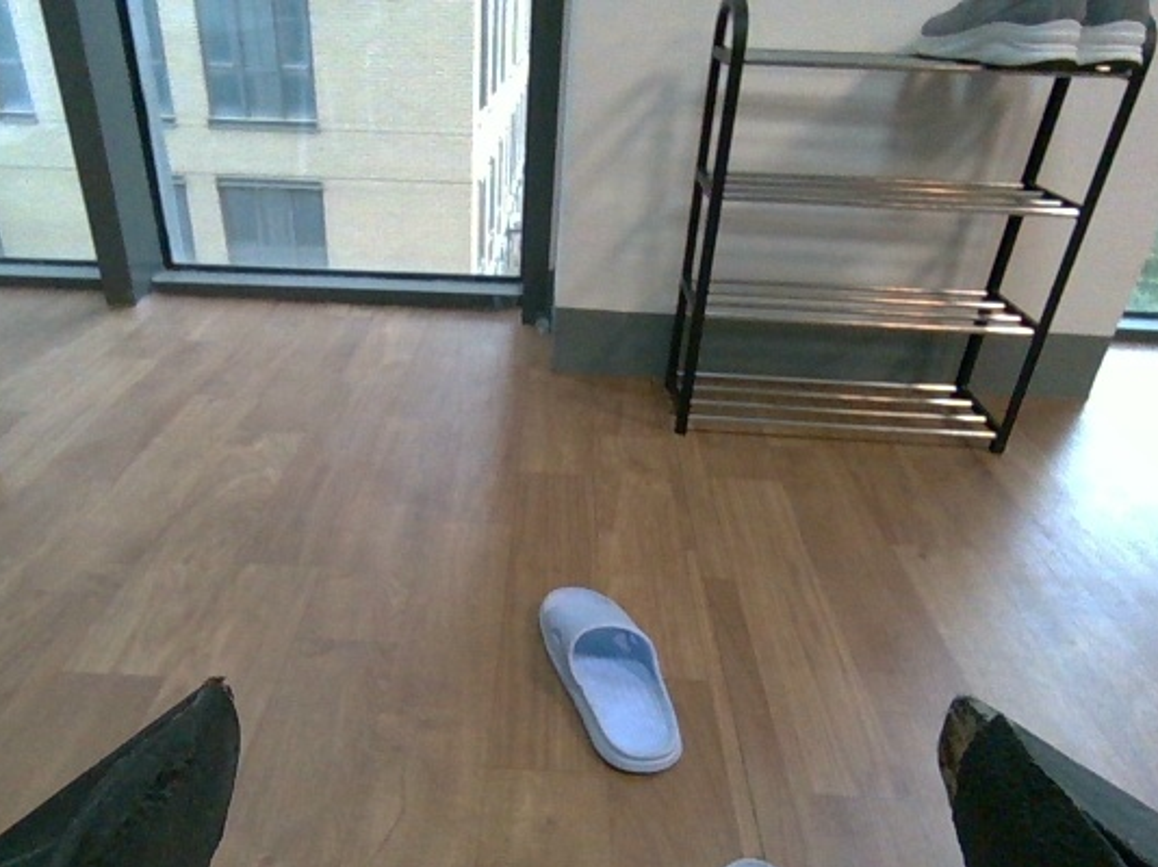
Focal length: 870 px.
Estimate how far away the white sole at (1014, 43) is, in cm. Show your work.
True size ≈ 19.6 cm
Edge pixels: (918, 47), (1078, 42)
Size in pixels = √((1078 − 918)² + (47 − 42)²) = 160 px
Depth = focal length × true size / size in pixels = 870 × 19.6 / 160 = 106.6 cm
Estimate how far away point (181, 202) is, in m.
1.941
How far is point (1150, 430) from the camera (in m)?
1.306
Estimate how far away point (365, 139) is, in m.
1.848
